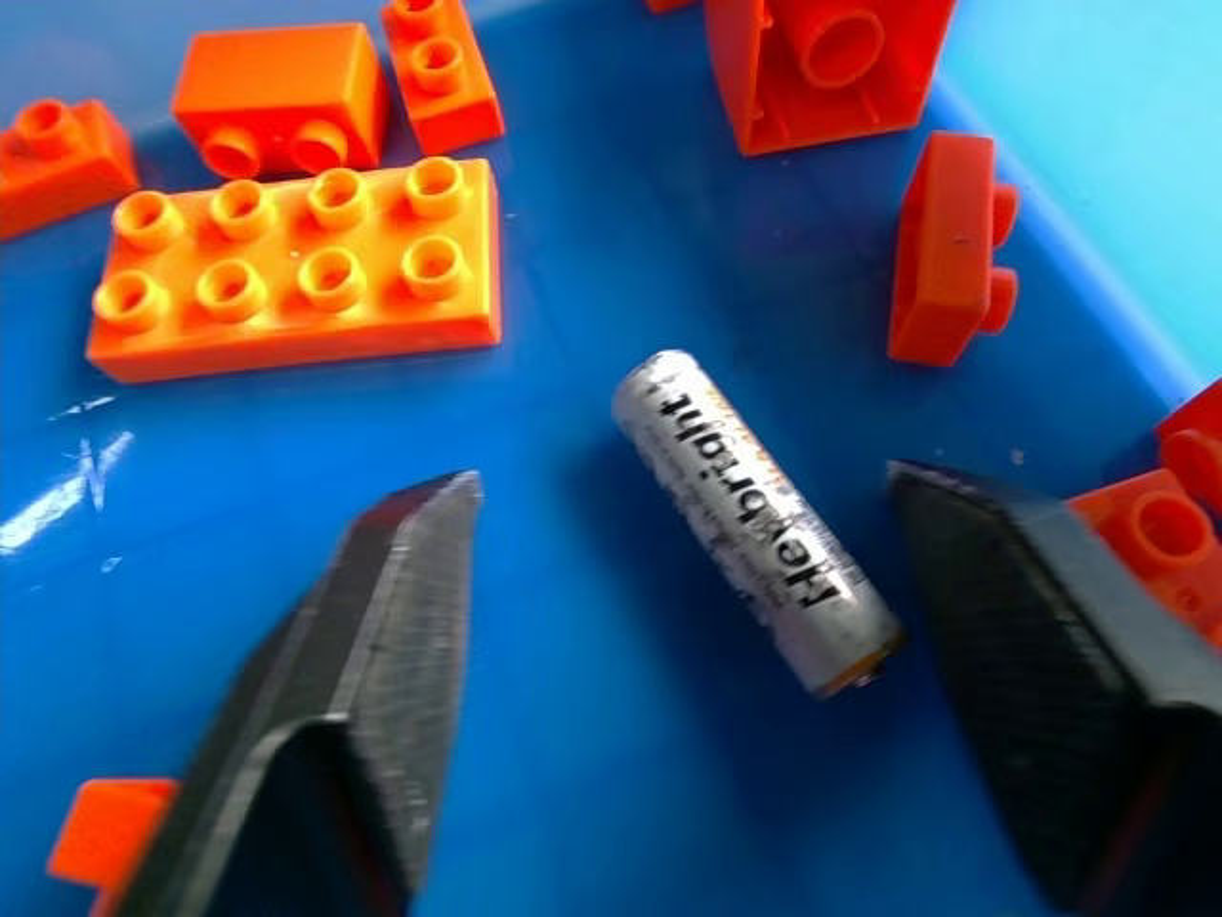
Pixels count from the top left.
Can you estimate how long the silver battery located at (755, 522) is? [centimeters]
4.8cm
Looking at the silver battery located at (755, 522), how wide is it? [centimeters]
1.3cm
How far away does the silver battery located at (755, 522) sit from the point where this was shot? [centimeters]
9.3cm
